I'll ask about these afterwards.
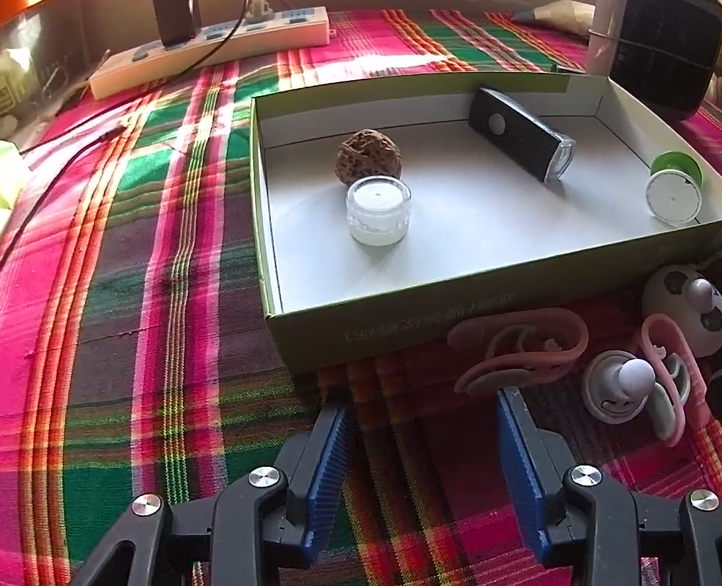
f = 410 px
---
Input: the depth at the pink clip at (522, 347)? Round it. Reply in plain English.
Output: It's roughly 13 cm from the lens.
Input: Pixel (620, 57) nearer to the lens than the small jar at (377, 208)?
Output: no
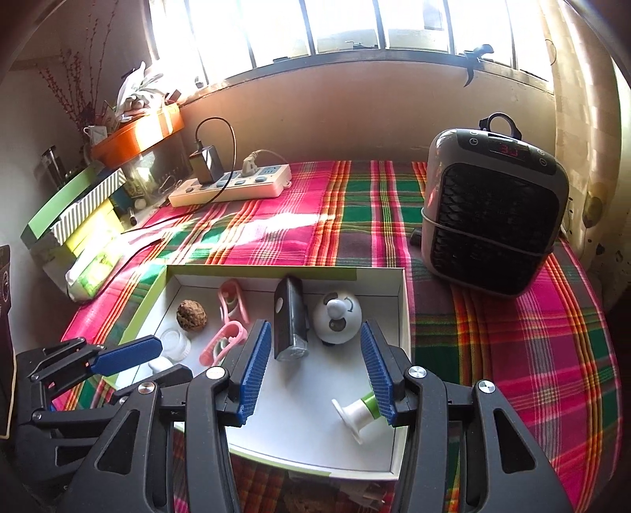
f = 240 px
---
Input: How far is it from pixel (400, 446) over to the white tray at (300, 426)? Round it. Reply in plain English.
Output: It comes to 7 cm.
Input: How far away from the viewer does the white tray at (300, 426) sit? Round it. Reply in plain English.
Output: Estimated at 14 cm.
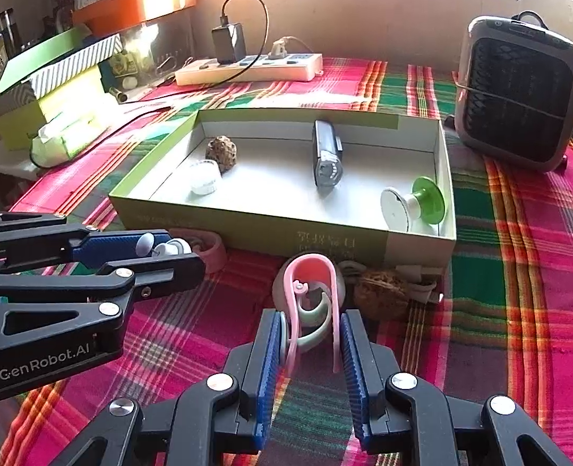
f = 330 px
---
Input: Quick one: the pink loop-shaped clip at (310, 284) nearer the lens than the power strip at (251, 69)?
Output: yes
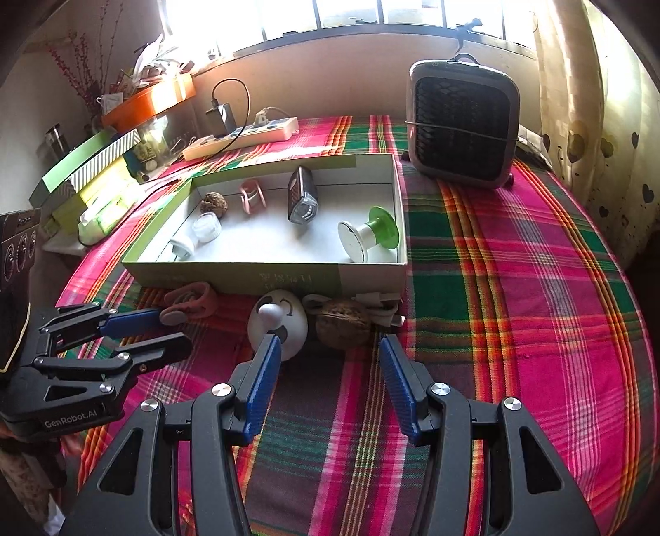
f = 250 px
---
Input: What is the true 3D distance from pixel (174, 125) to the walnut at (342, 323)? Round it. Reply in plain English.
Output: Around 69 cm.
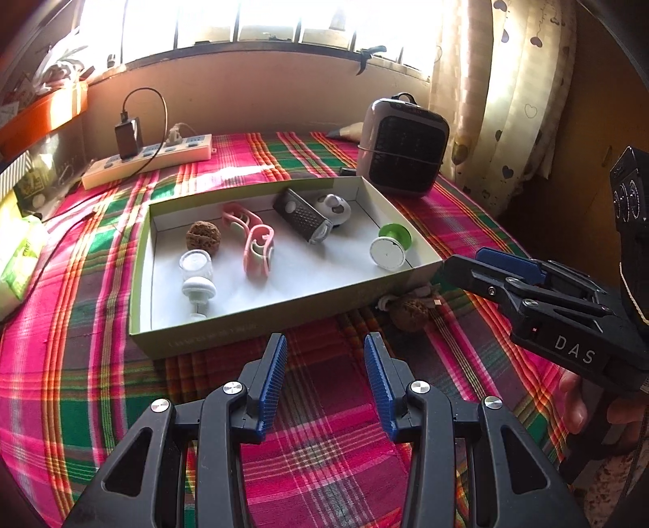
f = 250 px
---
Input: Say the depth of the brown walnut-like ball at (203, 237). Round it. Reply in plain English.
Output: I'd estimate 19 cm.
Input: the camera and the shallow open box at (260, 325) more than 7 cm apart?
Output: yes
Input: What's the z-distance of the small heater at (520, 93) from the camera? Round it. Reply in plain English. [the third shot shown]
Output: Looks like 20 cm.
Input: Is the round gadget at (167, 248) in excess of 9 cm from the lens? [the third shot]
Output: yes
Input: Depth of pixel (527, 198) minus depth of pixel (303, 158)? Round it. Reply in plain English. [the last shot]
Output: by 33 cm
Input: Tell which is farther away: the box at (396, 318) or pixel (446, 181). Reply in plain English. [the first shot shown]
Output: Farther: pixel (446, 181)
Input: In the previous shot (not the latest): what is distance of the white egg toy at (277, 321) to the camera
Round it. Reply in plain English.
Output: Roughly 13 cm from the viewpoint.
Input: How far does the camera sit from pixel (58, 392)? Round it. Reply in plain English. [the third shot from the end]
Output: That's 15 cm.
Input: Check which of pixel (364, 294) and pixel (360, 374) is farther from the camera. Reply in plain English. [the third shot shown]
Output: Pixel (364, 294) is farther.
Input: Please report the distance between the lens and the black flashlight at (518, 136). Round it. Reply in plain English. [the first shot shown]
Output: Approximately 20 cm.
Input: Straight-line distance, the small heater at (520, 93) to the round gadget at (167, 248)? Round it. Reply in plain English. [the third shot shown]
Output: That's roughly 29 cm.
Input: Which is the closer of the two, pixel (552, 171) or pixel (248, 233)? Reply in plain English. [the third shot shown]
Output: Pixel (248, 233) is in front.
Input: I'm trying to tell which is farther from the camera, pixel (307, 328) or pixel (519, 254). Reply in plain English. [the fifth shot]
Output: Pixel (519, 254), it's more distant.
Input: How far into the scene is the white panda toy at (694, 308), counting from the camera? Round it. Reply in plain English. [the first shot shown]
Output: The white panda toy at (694, 308) sits about 12 cm away.
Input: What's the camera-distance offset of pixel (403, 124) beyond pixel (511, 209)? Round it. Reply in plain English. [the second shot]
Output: Roughly 28 cm.
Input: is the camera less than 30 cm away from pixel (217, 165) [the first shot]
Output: yes
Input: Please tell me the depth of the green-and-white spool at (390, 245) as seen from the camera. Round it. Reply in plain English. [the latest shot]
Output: Depth: 21 cm.
